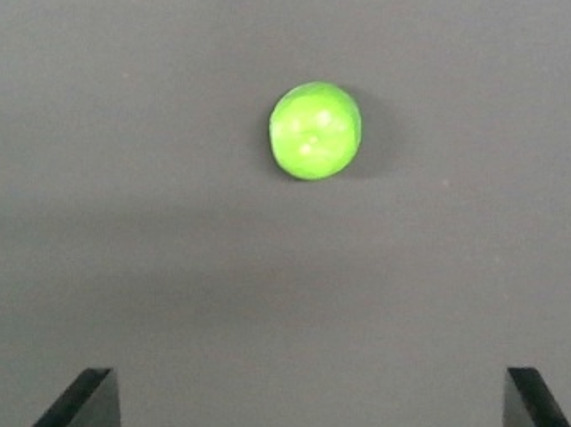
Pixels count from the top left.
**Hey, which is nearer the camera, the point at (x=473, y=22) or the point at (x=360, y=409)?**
point at (x=473, y=22)

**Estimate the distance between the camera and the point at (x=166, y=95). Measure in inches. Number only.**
22.4

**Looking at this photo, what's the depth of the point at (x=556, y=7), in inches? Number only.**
20.3

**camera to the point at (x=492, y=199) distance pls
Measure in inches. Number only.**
22.4

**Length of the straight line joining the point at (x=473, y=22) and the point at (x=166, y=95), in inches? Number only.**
10.6

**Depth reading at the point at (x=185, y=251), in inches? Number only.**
24.1

